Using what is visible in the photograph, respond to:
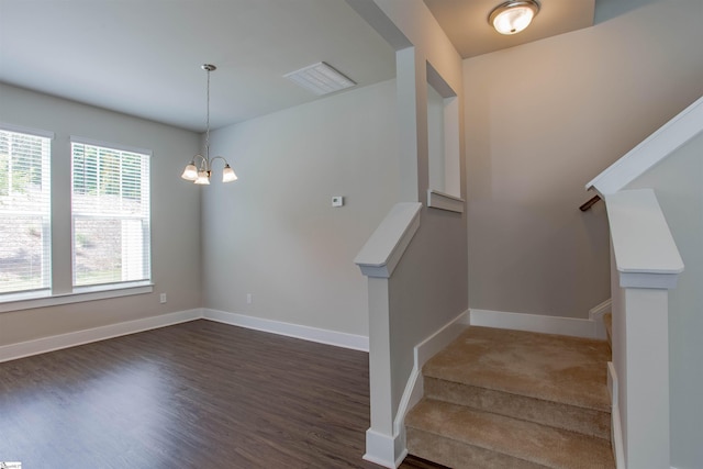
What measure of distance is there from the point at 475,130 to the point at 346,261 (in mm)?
1826

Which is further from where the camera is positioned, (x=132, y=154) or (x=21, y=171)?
(x=132, y=154)

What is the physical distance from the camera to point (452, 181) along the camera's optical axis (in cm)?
298

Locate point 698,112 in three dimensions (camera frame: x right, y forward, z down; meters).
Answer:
(1.42, 1.41, -0.50)

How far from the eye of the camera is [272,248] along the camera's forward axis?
4375mm

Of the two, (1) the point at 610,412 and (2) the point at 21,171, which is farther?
(2) the point at 21,171

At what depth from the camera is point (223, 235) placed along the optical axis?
16.2ft

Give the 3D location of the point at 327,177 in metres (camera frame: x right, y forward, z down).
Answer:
(-0.27, 3.88, -0.64)

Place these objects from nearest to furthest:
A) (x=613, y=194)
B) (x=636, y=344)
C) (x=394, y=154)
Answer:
(x=636, y=344) < (x=613, y=194) < (x=394, y=154)

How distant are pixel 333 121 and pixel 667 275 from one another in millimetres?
3266

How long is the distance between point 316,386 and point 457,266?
1503mm

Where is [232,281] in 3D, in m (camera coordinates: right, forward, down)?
(-1.67, 4.81, 0.66)

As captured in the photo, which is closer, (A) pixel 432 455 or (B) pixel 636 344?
(B) pixel 636 344

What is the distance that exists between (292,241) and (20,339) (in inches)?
117

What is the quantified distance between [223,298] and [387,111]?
11.2 ft

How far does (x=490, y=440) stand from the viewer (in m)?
1.69

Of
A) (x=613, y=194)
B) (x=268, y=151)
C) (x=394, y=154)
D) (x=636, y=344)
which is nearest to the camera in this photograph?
(x=636, y=344)

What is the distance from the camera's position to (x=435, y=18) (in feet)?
8.01

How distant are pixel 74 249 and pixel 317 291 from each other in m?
2.86

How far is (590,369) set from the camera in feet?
6.65

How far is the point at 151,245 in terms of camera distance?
4645 millimetres

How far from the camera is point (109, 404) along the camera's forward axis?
8.25 feet

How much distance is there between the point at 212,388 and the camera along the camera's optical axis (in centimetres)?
276
